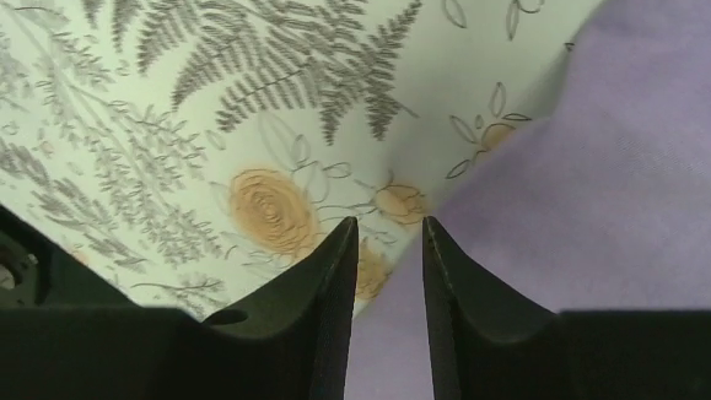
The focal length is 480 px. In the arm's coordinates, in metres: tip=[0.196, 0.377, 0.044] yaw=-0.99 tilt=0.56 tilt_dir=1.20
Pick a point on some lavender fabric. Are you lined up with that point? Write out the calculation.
Lavender fabric: pixel (640, 198)
Going straight down, the gripper lands at: (411, 196)
Gap right in the image ≈ 0.070 m
Gap up in the image ≈ 0.012 m
Image right, in the arm's axes = (cos(yaw), sin(yaw)) = (cos(-0.99), sin(-0.99)) = (0.549, -0.836)
Image up, in the arm's axes = (-sin(yaw), cos(yaw)) = (0.836, 0.549)
Move = gap right × image right + gap up × image up = 0.070 × (0.549, -0.836) + 0.012 × (0.836, 0.549) = (0.048, -0.052) m
New position = tip + move = (0.196, 0.377) + (0.048, -0.052) = (0.244, 0.325) m
Length of the move = √(0.048² + (-0.052)²) = 0.071 m
Lined up (within 0.02 m)? 0.071 ≥ 0.02, so no
